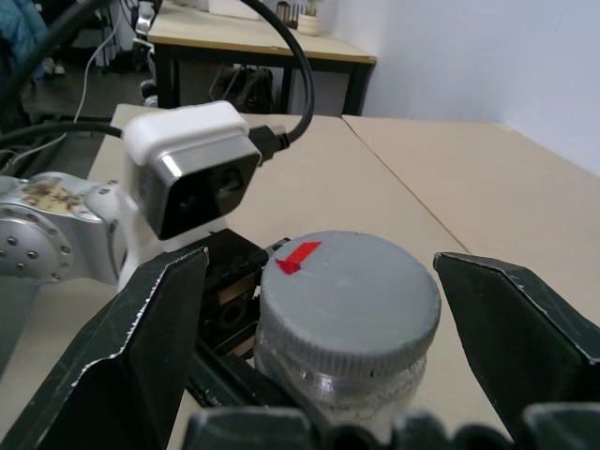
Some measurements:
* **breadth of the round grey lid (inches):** 1.7
